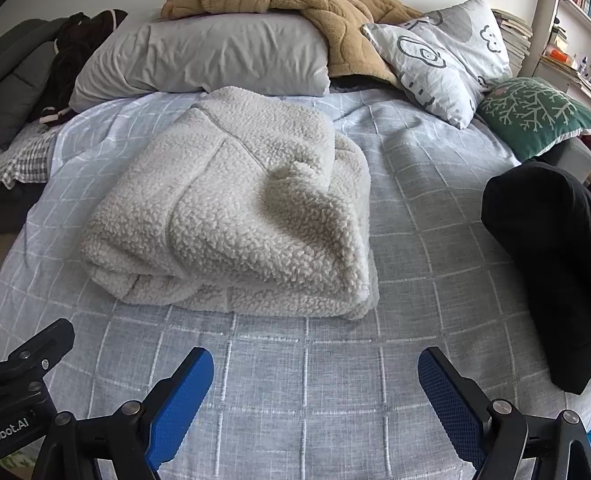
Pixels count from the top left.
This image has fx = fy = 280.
Which sits closer to the camera, point 343,460 or point 141,145, in this frame?
Answer: point 343,460
Which is farther from the spot the photo was taken from, point 498,253 or point 543,306?
Answer: point 498,253
Which one is deeper in the image, point 107,166 or point 419,320?
Answer: point 107,166
I want to know how far point 543,306 is from point 141,145. [millimeters] Just the number.
Answer: 692
From where this photo was taken, how far away is point 528,286? [millimeters] Just the number.
Answer: 227
